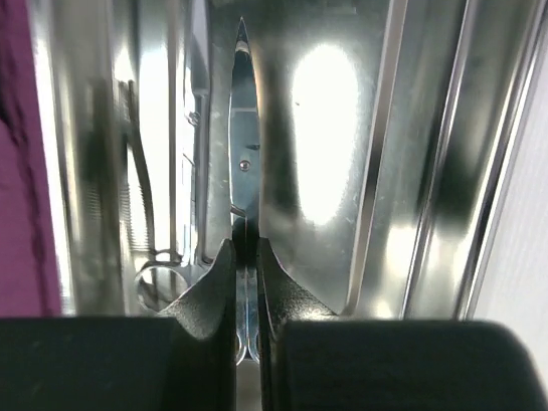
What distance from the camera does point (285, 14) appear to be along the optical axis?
0.507 ft

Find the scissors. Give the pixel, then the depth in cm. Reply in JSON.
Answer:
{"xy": [243, 150], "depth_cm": 13.9}

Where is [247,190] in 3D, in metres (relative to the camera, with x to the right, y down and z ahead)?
(-0.010, -0.006, 0.143)

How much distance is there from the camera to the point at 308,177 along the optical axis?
177 millimetres

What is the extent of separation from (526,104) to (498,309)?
3.92 inches

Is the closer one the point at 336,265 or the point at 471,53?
the point at 471,53

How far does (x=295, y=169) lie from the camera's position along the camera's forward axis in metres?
0.175

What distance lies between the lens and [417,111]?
0.551ft

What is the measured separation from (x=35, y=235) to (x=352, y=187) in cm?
15.4

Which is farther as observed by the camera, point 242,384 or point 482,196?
point 242,384

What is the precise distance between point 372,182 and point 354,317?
2.78 inches

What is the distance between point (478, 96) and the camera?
6.62 inches

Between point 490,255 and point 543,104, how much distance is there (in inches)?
2.81

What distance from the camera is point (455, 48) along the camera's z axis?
0.161 metres

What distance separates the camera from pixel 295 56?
6.29 inches

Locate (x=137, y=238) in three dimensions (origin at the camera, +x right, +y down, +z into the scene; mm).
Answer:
(-66, 16, 185)

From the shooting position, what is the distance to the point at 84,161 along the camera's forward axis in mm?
172
